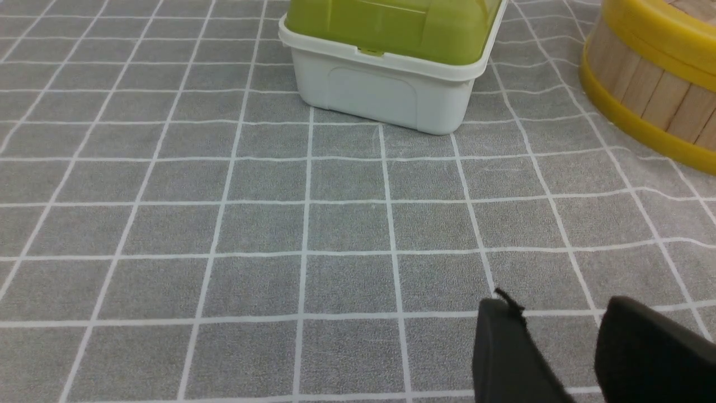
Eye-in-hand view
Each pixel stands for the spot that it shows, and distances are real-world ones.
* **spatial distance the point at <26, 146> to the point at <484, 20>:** 31 cm
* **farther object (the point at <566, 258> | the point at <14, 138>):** The point at <14, 138>
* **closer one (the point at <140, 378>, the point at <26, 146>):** The point at <140, 378>
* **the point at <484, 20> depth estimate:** 31 cm
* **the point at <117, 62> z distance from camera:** 43 cm
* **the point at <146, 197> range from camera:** 31 cm
